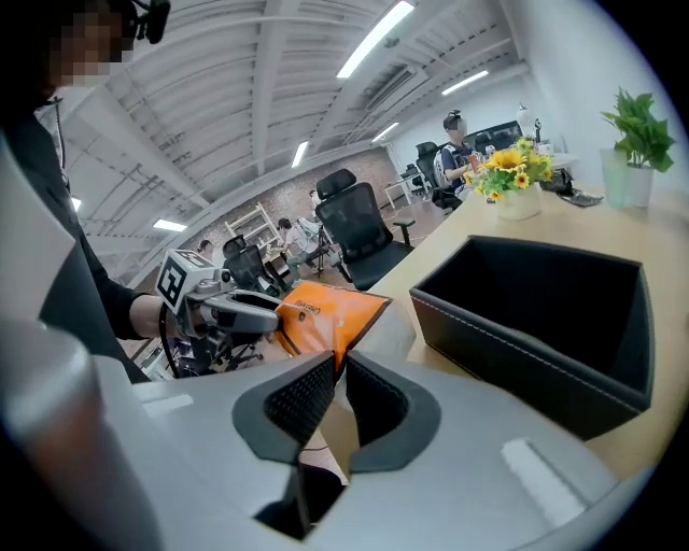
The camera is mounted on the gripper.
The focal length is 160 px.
Query: Point to the pack.
Result: [322, 313]
